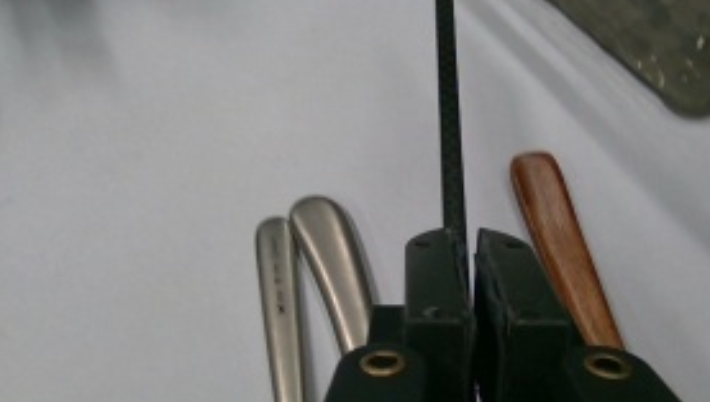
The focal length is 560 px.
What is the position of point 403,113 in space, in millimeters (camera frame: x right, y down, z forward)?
(19, -33, 214)

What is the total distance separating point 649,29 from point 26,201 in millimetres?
236

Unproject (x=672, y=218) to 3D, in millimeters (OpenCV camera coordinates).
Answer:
(100, 6, 167)

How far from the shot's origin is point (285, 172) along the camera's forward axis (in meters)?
0.208

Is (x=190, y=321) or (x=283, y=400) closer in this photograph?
(x=283, y=400)

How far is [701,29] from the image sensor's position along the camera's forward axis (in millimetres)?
165

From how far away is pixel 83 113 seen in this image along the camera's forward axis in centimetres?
24.8

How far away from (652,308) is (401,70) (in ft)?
0.429

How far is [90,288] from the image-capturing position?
0.639ft

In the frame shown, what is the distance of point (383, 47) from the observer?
237 millimetres

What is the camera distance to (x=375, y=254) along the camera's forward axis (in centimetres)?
18.1

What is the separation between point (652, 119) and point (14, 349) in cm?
22.8

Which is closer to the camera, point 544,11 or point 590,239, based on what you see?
point 590,239

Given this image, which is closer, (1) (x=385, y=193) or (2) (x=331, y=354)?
(2) (x=331, y=354)

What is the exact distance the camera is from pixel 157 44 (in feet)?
0.873

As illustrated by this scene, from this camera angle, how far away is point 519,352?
70 mm

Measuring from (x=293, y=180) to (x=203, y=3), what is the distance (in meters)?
0.123

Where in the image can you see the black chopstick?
(447, 93)
